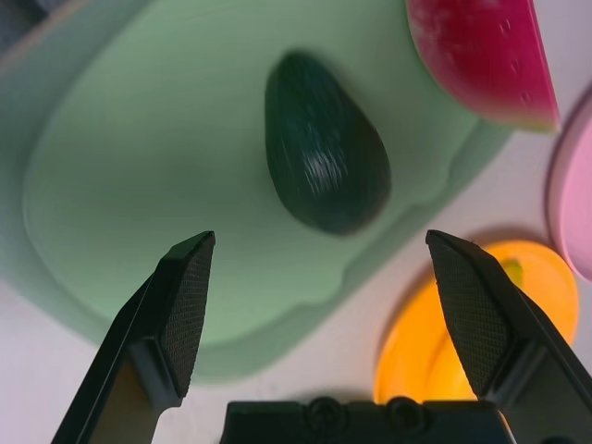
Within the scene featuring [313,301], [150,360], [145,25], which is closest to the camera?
[150,360]

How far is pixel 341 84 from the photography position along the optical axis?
206 millimetres

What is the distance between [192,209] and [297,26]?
11.2 centimetres

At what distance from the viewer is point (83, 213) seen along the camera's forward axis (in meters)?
0.187

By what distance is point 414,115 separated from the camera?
0.735ft

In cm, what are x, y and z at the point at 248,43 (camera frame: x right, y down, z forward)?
(-2.2, -9.2, 18.5)

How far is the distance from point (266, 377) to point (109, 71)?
20.6cm

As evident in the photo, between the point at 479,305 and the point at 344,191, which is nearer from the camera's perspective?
the point at 479,305

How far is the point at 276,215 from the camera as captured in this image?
0.217 meters

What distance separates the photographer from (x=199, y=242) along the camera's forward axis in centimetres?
11.4

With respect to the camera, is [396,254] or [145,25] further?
[396,254]

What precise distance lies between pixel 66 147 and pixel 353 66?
0.157m

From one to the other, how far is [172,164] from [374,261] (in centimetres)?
14.3

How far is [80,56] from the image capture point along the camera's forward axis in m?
0.168

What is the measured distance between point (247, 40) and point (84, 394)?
0.566ft

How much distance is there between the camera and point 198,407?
240 millimetres

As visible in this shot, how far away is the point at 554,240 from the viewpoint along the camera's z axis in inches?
11.42

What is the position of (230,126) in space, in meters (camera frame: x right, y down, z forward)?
(-0.032, -0.051, 0.195)

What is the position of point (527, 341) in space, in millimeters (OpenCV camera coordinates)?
(49, 25, 75)

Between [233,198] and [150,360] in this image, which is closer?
[150,360]

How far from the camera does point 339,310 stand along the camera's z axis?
25.0cm

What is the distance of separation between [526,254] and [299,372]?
190mm

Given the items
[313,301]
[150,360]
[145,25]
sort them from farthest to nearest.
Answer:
[313,301]
[145,25]
[150,360]
